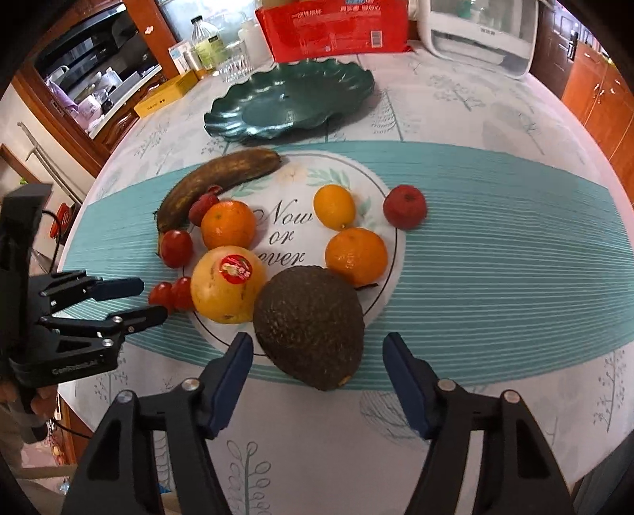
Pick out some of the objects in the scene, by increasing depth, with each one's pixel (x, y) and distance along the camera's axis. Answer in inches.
1. dark avocado: [308, 321], 4.4 in
2. yellow round fruit: [226, 282], 5.2 in
3. dark red round fruit: [405, 207], 6.2 in
4. yellow round fruit: [334, 206], 6.6 in
5. small red tomato: [181, 290], 6.7 in
6. small red tomato: [176, 250], 7.3 in
7. dark red round fruit: [197, 210], 7.5 in
8. brown banana: [227, 172], 8.1 in
9. green scalloped plate: [304, 94], 10.7 in
10. yellow box: [175, 88], 15.4 in

